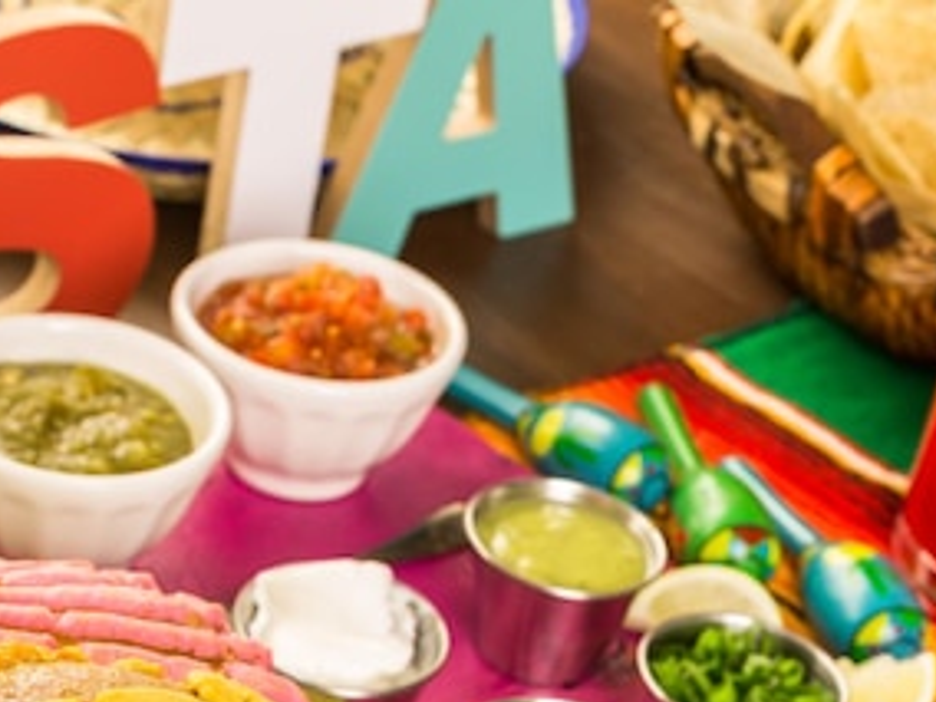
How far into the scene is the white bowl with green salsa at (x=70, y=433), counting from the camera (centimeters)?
87.6 centimeters.
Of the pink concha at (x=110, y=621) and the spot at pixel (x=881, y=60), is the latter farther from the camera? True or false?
True.
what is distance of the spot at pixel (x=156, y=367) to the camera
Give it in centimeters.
89.9 centimeters.
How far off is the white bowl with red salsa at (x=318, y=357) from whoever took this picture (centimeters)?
92.2 centimeters.
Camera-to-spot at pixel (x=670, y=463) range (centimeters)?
95.2 centimeters.
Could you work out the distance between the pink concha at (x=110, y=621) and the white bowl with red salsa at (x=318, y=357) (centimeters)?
25.8 centimeters.
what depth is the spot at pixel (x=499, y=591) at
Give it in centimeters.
87.8 centimeters.
